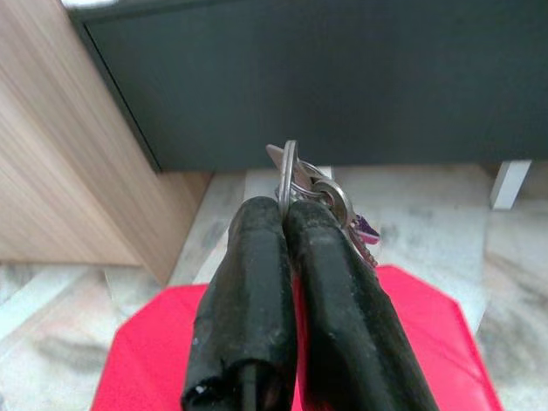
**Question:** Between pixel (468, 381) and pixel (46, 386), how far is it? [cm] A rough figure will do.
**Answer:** approx 84 centimetres

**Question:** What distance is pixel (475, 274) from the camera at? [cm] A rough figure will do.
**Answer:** Approximately 74 centimetres.

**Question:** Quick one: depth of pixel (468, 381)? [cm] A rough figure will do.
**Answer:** Pixel (468, 381) sits about 21 centimetres away.

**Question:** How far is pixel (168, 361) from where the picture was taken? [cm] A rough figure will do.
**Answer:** 26 centimetres.

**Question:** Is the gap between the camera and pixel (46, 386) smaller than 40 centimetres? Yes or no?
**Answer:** no

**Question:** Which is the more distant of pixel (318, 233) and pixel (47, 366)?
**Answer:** The farther one is pixel (47, 366).

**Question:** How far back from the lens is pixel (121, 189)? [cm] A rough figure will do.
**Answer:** Close to 70 centimetres.

